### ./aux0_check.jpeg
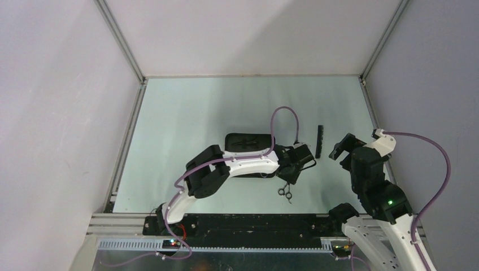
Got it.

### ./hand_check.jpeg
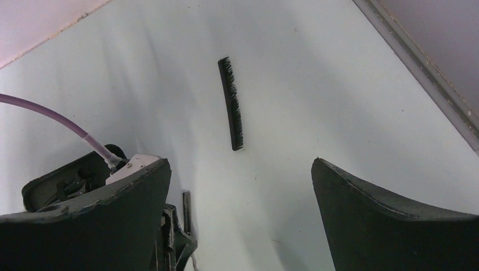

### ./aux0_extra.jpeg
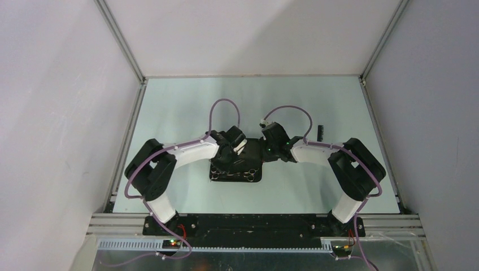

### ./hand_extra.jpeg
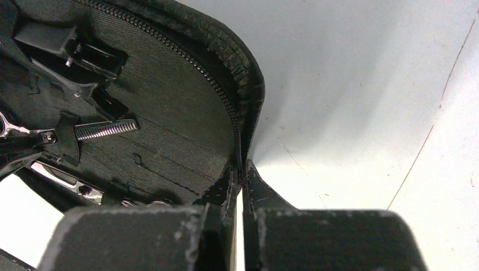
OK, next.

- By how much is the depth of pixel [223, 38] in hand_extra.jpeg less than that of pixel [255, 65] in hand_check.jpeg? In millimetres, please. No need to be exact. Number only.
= 295
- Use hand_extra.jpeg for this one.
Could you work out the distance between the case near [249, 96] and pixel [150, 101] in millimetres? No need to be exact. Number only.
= 62
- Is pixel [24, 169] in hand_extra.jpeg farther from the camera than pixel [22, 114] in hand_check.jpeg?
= no
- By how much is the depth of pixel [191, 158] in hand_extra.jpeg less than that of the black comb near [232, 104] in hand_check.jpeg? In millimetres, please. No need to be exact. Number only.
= 253
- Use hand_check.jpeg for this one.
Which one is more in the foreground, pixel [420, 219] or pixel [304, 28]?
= pixel [420, 219]
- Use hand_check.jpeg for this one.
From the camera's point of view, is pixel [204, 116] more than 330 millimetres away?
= yes
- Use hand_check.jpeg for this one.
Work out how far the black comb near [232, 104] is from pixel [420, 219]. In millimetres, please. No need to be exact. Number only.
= 363
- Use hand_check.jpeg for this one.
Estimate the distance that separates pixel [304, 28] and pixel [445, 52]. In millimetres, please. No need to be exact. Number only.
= 205
